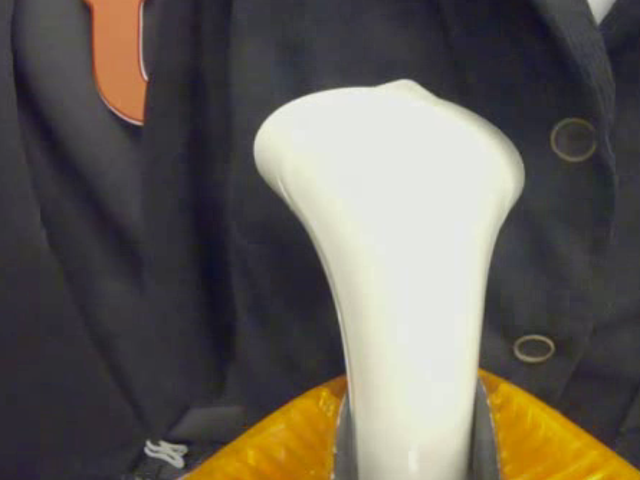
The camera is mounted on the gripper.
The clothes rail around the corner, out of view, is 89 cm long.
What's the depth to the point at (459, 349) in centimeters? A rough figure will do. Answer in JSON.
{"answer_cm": 12}
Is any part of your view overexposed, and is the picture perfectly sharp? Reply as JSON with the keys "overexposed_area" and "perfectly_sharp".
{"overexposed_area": "the middle of the white object", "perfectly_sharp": false}
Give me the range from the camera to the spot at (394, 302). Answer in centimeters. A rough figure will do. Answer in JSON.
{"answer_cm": 12}
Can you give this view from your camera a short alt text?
White flared object in front of dark buttoned clothing
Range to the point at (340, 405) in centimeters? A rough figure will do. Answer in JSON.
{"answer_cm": 13}
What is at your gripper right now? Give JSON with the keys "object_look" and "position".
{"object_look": "smooth, glossy white piece with a flared top and narrower stem", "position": "between the orange fingers"}
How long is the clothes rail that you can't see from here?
89 cm
